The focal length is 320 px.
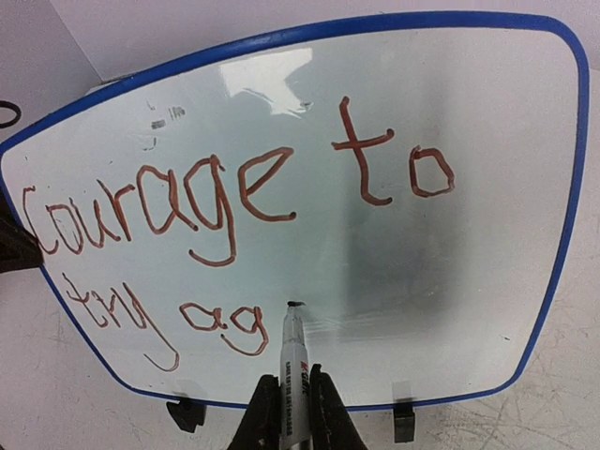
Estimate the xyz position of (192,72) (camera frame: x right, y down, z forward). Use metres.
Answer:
(-0.035, -0.054, 0.101)

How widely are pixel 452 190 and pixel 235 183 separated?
8.1cm

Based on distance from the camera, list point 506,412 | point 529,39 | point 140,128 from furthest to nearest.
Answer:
point 506,412
point 140,128
point 529,39

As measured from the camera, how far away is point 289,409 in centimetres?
7.7

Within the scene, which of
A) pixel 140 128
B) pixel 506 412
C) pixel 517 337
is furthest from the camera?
pixel 506 412

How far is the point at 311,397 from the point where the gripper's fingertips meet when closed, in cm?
1.6

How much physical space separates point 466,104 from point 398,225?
0.05m

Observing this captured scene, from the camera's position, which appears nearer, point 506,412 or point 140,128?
point 140,128

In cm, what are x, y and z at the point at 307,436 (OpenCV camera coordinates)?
(0.4, 5.2, 6.8)

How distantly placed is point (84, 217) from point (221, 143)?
0.09 meters

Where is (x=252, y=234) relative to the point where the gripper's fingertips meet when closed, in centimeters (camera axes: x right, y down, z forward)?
(-1.8, -4.8, 3.6)

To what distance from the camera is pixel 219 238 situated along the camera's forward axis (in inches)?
5.26

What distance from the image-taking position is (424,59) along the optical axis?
0.290 feet

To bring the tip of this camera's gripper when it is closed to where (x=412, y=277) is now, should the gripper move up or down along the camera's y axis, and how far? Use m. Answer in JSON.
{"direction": "up", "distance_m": 0.030}

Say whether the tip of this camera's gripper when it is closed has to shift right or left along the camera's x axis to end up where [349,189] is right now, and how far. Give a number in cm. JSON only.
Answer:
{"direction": "right", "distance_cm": 1.8}

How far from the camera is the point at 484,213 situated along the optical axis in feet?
0.36

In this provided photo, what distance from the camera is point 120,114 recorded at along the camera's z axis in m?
0.11

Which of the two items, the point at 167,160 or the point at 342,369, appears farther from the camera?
the point at 342,369

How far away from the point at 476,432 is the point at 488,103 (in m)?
0.21

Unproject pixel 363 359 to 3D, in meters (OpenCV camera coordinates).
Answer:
(0.038, 0.070, 0.159)

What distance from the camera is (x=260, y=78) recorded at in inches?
3.92

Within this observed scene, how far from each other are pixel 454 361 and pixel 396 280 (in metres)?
0.07

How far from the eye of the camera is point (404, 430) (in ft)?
0.55

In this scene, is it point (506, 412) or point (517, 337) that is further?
point (506, 412)

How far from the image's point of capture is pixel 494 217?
111mm

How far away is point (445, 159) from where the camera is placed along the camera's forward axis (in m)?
0.10

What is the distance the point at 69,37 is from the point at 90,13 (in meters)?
0.12
